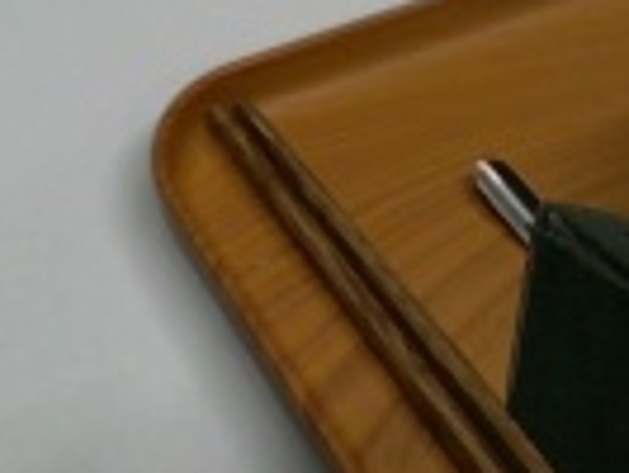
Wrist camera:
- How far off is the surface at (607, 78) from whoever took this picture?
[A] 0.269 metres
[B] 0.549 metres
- A
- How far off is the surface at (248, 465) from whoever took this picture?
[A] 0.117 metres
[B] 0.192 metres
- B
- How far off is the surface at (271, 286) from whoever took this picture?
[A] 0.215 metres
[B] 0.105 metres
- A
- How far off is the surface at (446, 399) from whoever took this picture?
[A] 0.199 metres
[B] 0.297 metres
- A
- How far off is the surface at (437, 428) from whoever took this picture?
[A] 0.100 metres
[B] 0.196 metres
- B
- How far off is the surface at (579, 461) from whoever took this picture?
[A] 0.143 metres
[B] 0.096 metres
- B
